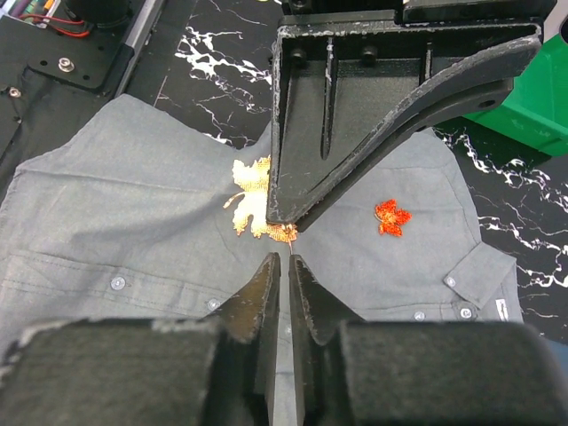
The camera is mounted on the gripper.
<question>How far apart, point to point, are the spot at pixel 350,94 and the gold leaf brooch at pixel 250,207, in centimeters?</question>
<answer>6.5 cm</answer>
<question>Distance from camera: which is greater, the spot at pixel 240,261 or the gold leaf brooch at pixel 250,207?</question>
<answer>the spot at pixel 240,261</answer>
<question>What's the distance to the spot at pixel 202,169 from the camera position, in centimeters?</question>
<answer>35.7 cm</answer>
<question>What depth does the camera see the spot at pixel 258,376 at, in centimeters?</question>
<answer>5.1 cm</answer>
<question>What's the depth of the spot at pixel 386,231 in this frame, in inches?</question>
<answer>16.3 in</answer>
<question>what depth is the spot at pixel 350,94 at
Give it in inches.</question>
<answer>5.9 in</answer>
